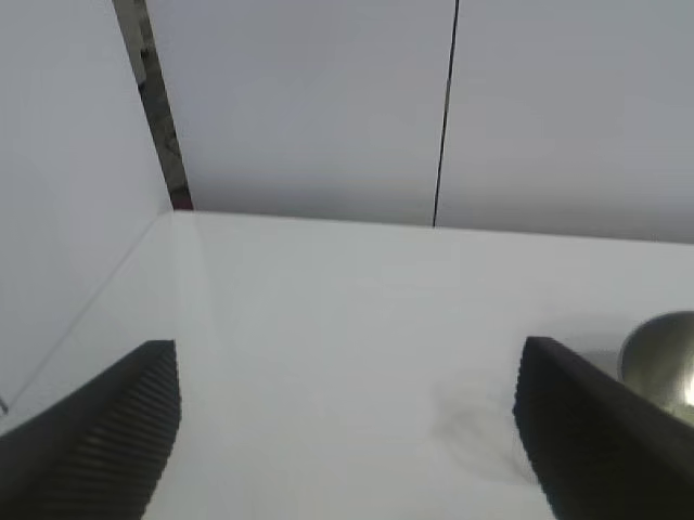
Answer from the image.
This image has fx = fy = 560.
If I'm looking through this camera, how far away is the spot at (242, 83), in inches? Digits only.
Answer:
29.2
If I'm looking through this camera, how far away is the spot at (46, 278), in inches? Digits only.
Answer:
22.4
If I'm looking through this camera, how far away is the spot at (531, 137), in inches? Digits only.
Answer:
30.2
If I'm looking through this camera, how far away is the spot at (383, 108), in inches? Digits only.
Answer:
29.6
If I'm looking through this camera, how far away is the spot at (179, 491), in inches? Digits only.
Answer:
18.6
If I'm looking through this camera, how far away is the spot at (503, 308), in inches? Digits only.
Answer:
25.2
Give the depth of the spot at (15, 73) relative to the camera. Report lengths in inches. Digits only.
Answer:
20.0
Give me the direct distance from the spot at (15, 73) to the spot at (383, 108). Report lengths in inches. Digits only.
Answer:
16.6
